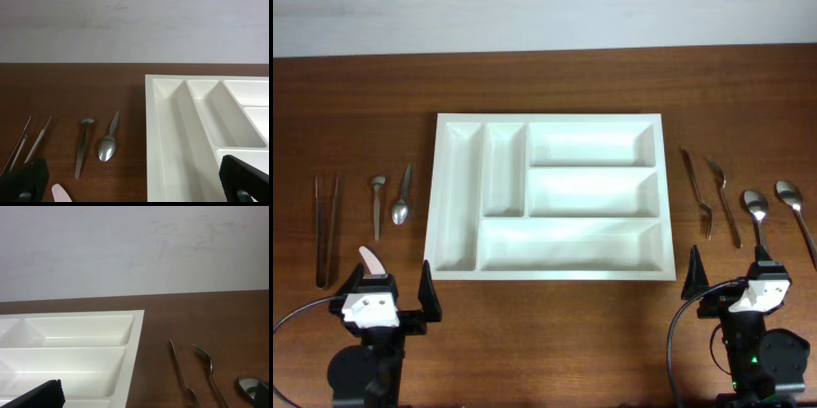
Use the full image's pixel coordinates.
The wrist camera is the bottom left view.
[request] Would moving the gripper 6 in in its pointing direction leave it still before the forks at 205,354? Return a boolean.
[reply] True
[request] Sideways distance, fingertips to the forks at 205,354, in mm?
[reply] Right: 86 mm.
